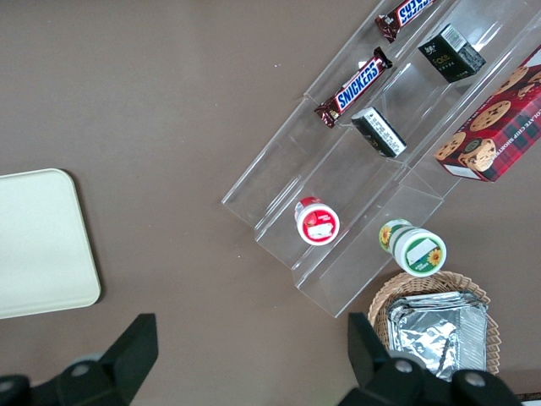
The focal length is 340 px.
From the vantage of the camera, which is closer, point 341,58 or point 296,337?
point 341,58

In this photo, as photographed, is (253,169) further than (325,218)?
Yes

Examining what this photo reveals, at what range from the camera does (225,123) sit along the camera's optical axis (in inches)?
23.03

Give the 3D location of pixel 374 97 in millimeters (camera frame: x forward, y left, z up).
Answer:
(571, -168, 175)

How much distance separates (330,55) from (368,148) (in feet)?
0.562

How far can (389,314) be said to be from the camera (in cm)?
60.6

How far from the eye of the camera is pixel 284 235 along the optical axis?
0.602 metres

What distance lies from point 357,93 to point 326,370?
533 mm

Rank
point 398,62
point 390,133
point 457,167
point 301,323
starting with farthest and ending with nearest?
point 301,323, point 398,62, point 390,133, point 457,167

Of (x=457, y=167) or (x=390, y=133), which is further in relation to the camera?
(x=390, y=133)

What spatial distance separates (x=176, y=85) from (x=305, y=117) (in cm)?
22.7

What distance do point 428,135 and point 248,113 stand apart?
0.955 ft

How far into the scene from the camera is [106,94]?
571mm

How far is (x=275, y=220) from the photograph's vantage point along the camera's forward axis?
60.1 cm

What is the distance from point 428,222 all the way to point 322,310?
263 mm

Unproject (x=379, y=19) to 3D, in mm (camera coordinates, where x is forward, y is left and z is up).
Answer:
(533, -163, 285)

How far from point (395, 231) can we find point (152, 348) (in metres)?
0.348

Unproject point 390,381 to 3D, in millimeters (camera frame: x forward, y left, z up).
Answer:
(93, -32, -50)

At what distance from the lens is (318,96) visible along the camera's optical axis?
1.891ft

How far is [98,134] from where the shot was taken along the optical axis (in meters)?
0.583

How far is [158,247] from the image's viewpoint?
622 millimetres

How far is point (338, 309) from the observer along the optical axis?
20.79 inches

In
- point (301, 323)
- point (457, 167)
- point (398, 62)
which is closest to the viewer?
point (457, 167)
